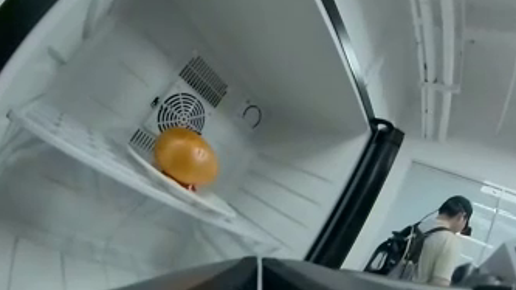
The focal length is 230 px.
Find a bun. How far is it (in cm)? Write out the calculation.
Location: (186, 160)
Endpoints: (156, 139), (216, 174)
Size in the image = sqrt((216 - 156)**2 + (174 - 139)**2) = 69 px
Real size ~ 8.3 cm
Depth = focal length * real size / size in the image = 230 * 8.3 / 69 = 27.7 cm
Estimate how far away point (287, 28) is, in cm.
26.2
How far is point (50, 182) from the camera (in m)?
0.24
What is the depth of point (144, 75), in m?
0.31
